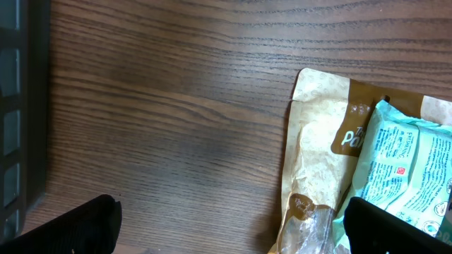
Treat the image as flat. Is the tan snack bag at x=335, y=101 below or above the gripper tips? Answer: The tan snack bag at x=335, y=101 appears above the gripper tips in the image.
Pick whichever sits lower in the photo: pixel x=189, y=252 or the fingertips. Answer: Pixel x=189, y=252 is lower in the photo.
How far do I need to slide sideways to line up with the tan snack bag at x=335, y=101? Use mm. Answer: 90 mm to the right.
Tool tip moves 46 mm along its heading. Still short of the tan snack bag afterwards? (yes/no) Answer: Yes
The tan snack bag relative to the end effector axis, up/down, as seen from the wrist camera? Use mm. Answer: Jog 8 mm up.
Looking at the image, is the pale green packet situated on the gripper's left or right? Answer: right
